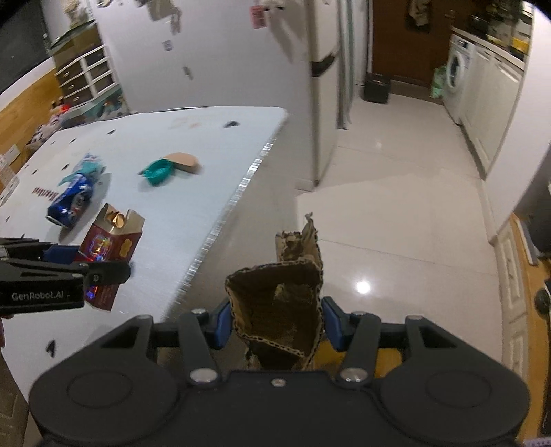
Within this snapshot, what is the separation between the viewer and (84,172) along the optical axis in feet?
1.21

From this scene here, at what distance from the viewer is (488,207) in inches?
43.96

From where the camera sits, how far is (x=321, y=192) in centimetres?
137.2

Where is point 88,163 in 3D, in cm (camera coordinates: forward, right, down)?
(38.3, -37.9, -14.9)

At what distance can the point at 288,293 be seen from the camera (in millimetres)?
142

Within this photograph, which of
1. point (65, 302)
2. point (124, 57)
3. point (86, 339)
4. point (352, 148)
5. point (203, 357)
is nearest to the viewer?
point (203, 357)

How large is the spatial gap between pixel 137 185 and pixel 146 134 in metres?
0.21

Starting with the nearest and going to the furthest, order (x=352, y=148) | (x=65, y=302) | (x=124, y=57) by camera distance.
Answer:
(x=65, y=302) < (x=124, y=57) < (x=352, y=148)

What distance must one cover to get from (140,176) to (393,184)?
4.356 ft

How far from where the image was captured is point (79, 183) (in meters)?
0.35

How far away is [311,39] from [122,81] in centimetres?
111.2

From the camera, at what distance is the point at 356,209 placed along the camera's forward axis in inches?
50.12

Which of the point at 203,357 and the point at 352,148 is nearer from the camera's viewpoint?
the point at 203,357

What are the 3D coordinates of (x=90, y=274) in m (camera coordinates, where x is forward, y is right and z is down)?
(0.130, -0.122, 0.023)

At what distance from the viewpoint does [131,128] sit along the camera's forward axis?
558 millimetres

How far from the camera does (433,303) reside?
930mm

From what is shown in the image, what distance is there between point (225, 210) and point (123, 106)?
1.48m

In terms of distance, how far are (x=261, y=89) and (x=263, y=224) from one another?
0.82m

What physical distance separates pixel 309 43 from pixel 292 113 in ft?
1.11

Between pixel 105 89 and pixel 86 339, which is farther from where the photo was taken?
pixel 105 89

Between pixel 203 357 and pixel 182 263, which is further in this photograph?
pixel 182 263

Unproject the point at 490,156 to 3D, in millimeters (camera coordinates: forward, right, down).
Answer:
(1152, 1318, -518)

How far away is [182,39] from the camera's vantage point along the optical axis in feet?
2.72
